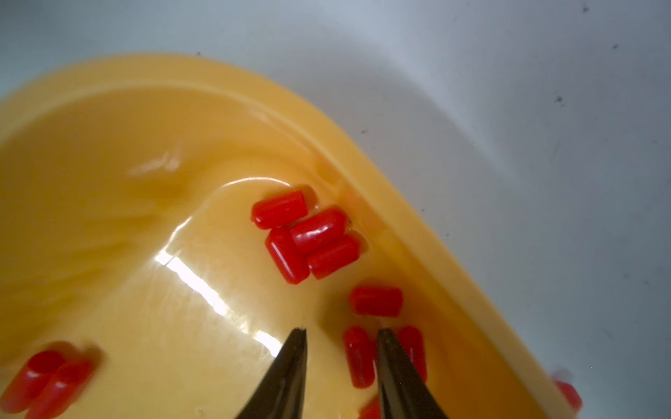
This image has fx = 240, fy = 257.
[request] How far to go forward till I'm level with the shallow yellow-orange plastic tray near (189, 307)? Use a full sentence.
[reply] The gripper's remaining advance to be level with the shallow yellow-orange plastic tray near (189, 307) is 1.1 cm.
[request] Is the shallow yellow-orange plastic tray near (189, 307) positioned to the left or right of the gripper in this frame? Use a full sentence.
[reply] The shallow yellow-orange plastic tray near (189, 307) lies to the gripper's left.
